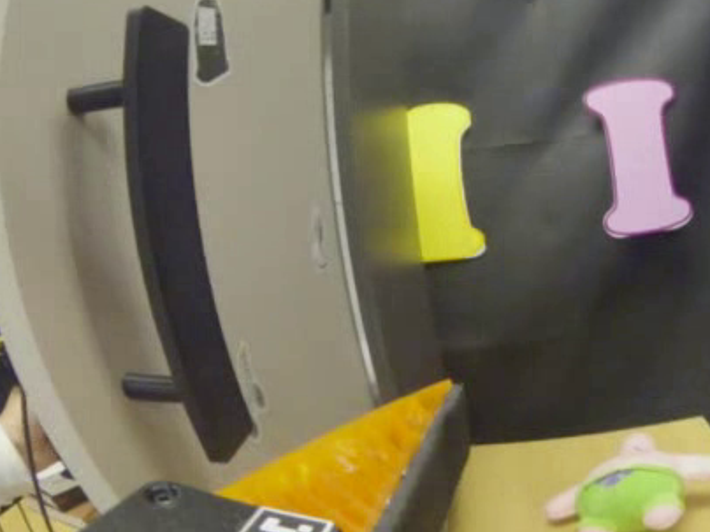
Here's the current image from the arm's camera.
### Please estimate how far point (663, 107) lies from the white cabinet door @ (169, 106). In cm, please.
approximately 79.8 centimetres

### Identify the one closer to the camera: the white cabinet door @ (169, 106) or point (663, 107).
the white cabinet door @ (169, 106)

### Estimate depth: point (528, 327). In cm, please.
approximately 87.1 centimetres

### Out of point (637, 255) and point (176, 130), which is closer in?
point (176, 130)

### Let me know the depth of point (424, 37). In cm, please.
approximately 85.0 centimetres

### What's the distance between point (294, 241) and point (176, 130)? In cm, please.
approximately 20.8 centimetres

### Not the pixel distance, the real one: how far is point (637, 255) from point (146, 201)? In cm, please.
approximately 80.7 centimetres

